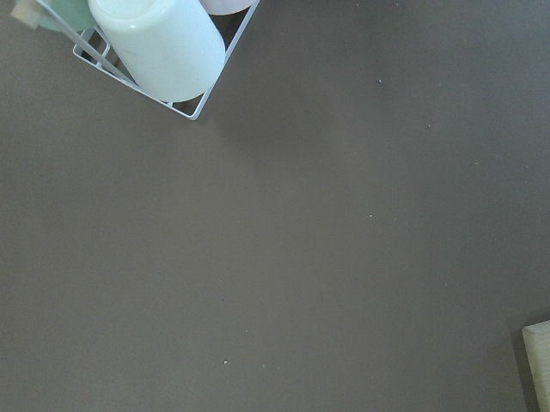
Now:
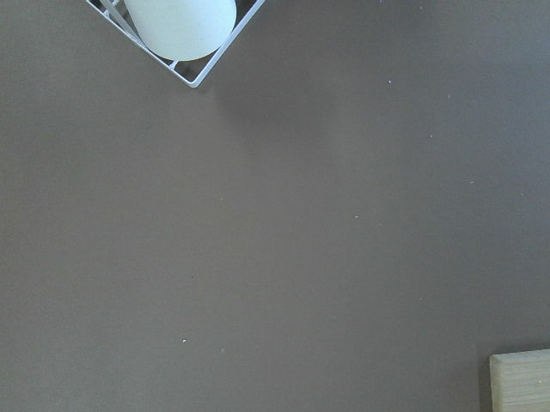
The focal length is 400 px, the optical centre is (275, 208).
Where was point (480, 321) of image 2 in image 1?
[507, 297]
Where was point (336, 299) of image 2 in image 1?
[364, 299]
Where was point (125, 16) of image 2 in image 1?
[116, 64]
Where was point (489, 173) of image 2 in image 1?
[492, 153]
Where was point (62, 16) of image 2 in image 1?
[56, 73]
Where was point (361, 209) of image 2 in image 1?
[373, 208]
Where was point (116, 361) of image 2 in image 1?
[164, 393]
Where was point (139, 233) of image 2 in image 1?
[165, 267]
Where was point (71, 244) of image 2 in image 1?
[103, 288]
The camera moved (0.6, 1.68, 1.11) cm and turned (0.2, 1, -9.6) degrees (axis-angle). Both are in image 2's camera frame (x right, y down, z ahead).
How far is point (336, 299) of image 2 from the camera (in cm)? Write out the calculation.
Same point in image 1: (364, 299)
Lens distortion: small
Corrected for the turn = (364, 299) rotated by (-0.2, -1, 9.6) degrees = (340, 313)
Shift in y = 313 - 299 = 14 px
Pixels from centre = 313 - 208 = 105 px
Depth = (focal length * move down - pixels from centre * move ahead) / shift = (400 * 1.68 - 105 * 1.11) / 14 = (672 - 116.55) / 14 = 555.45 / 14 = 39.7 cm
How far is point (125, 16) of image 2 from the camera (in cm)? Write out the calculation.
Same point in image 1: (116, 64)
Lens distortion: small
Corrected for the turn = (116, 64) rotated by (-0.2, -1, 9.6) degrees = (134, 39)
Shift in y = 39 - 16 = 23 px
Pixels from centre = 39 - 208 = -169 px
Depth = (focal length * move down - pixels from centre * move ahead) / shift = (400 * 1.68 - (-169) * 1.11) / 23 = (672 - (-187.59)) / 23 = 859.59 / 23 = 37.4 cm
